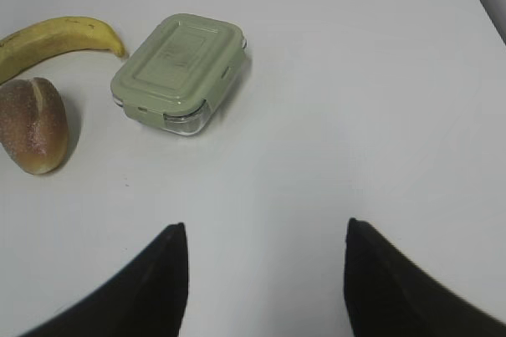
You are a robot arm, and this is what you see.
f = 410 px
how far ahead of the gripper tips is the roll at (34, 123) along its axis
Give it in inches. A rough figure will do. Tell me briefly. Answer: Looks like 11 inches.
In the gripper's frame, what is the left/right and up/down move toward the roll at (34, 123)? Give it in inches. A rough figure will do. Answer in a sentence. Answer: Move 8 inches left and 2 inches down.
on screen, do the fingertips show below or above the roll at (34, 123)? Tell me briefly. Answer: The fingertips appear below the roll at (34, 123) in the camera image.
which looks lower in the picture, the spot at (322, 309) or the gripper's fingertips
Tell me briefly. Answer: In the picture, the spot at (322, 309) appears lower than the gripper's fingertips.
